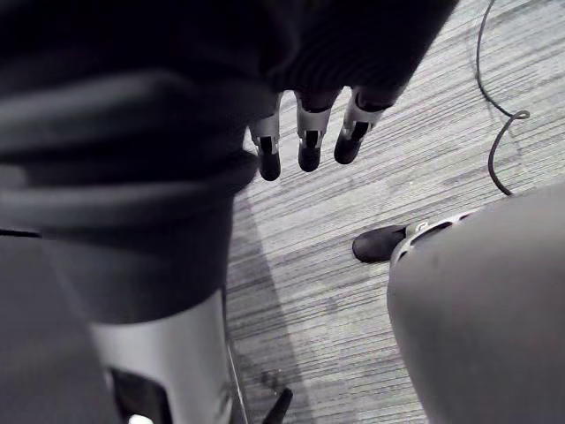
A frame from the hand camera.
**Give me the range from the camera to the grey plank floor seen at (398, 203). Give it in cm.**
59.3

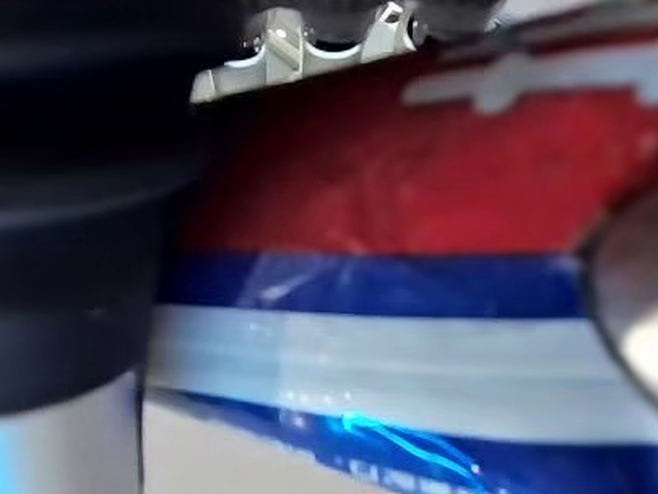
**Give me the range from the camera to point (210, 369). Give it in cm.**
5.9

